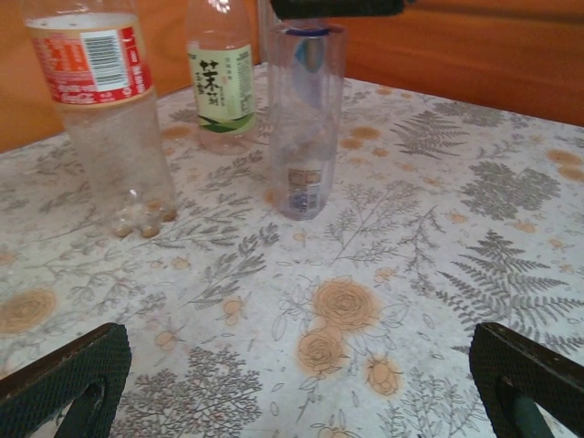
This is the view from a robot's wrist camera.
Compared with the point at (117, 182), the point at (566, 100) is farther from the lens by 0.252 metres.
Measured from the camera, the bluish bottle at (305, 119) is 0.268 metres away.
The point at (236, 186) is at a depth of 0.367 metres.
